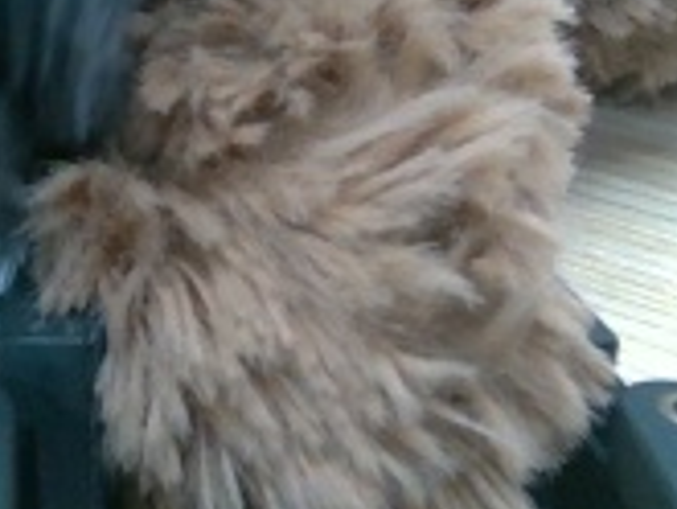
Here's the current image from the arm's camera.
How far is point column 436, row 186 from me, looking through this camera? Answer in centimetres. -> ~7.5 centimetres
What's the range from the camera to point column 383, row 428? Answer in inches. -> ~2.8 inches
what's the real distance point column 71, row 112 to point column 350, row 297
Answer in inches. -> ~1.2 inches
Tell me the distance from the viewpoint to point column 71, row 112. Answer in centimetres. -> ~7.7 centimetres
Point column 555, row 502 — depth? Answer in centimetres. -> ~8.3 centimetres
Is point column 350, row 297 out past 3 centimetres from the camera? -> yep
